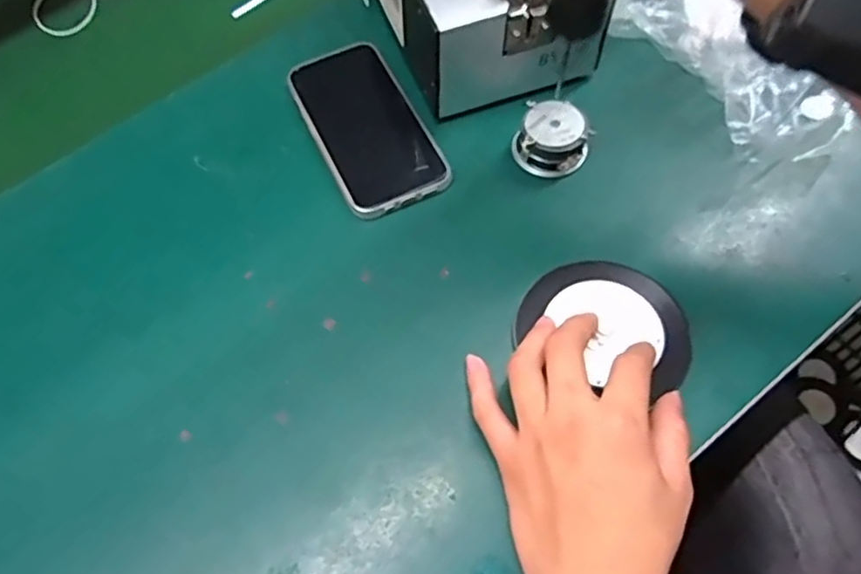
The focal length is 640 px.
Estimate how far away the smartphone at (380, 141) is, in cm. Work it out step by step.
Edges: (329, 53), (408, 205)
Physical size across the view: about 12.3 cm
Size in pixels = sqrt((408 - 329)^2 + (205 - 53)^2) = 171 px
Distance from the camera = focal length * physical size / size in pixels = 640 * 12.3 / 171 = 46.0 cm
